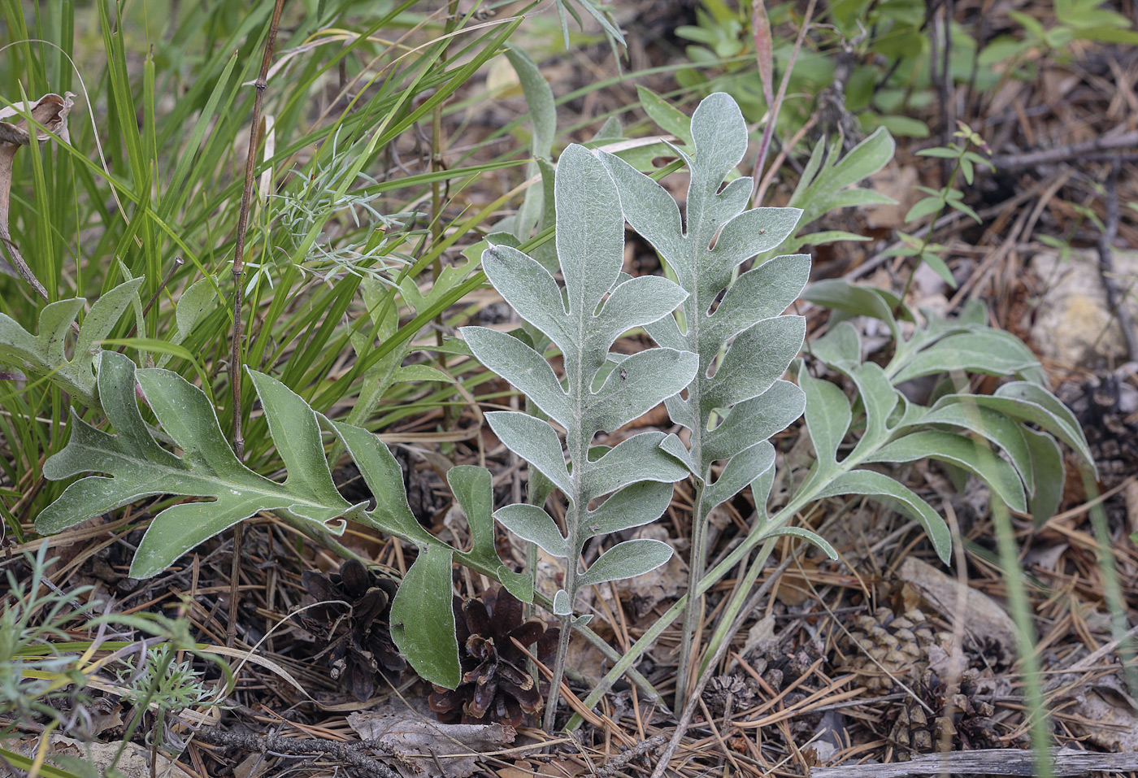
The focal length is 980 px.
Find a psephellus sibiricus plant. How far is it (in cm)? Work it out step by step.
Location: (719, 319)
Endpoints: (683, 701), (714, 97)
Apparent size = √((714 − 683)² + (701 − 97)²) = 605 px
Real size ≈ 19.6 cm
Distance = focal length × real size ÷ apparent size = 980 × 19.6 ÷ 605 = 31.7 cm
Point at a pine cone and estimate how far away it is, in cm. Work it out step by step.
Location: (494, 662)
Endpoints: (477, 723), (512, 595)
Apparent size = √((512 − 477)² + (723 − 595)²) = 133 px
Real size ≈ 4.2 cm
Distance = focal length × real size ÷ apparent size = 980 × 4.2 ÷ 133 = 30.9 cm
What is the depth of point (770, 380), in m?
0.31
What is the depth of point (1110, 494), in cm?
43.4
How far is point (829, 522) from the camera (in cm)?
40.6
